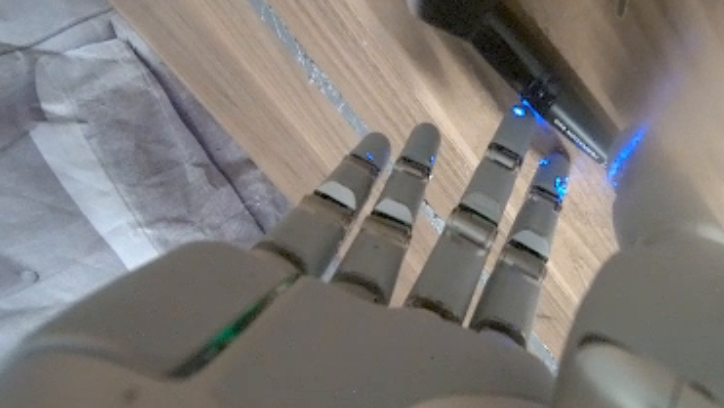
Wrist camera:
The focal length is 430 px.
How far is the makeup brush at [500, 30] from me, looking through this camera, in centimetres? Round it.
14

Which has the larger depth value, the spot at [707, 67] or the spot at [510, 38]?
spot at [510, 38]

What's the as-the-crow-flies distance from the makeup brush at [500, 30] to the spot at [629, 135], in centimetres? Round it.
6

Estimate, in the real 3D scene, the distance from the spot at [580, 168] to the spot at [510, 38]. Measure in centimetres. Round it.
6

